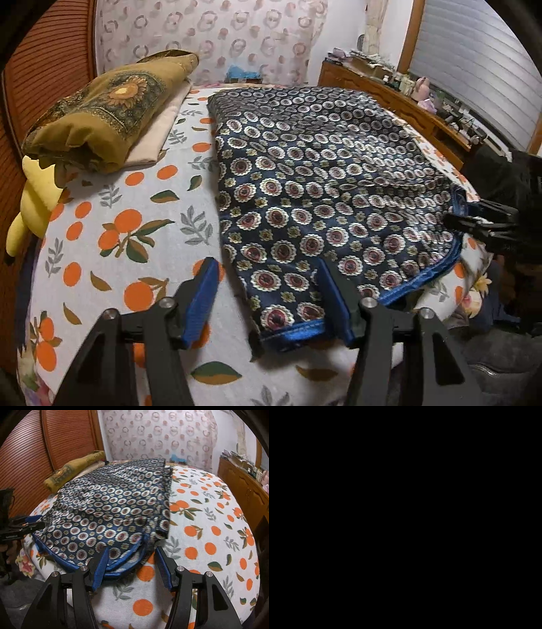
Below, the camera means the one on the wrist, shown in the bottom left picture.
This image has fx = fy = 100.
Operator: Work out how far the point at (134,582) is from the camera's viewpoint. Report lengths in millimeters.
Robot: 104 mm
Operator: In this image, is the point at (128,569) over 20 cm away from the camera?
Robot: no
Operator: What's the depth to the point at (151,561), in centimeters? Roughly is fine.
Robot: 12 cm
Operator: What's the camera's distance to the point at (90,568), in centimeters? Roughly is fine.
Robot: 7 cm
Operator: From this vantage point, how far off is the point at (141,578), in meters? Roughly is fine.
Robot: 0.11 m
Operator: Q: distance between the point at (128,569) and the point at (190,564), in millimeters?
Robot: 77 mm
